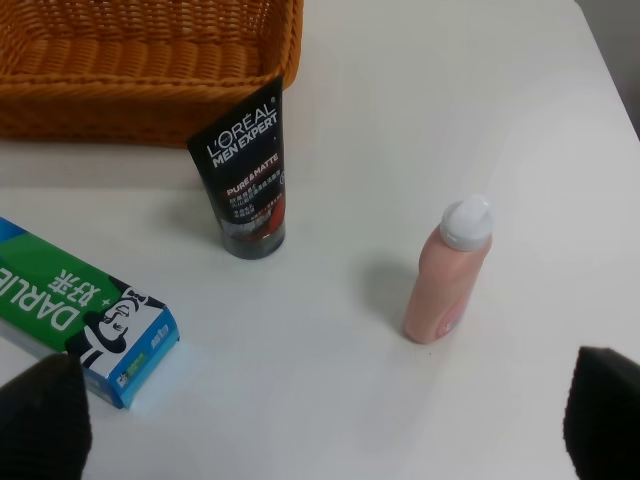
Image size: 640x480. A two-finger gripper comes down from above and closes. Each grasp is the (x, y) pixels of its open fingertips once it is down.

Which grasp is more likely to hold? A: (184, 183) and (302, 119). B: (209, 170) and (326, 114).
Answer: A

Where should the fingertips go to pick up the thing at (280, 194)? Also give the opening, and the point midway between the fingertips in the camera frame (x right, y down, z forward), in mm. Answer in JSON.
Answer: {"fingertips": [[187, 183], [302, 117]], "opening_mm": 89, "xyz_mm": [-44, -60, 377]}

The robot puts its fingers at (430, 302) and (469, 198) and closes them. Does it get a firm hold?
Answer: Yes

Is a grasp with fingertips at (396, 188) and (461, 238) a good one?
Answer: No

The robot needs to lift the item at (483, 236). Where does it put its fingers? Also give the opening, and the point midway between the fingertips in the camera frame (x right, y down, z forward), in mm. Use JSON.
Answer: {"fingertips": [[416, 225], [488, 279]], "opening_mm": 53, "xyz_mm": [77, 5, 350]}

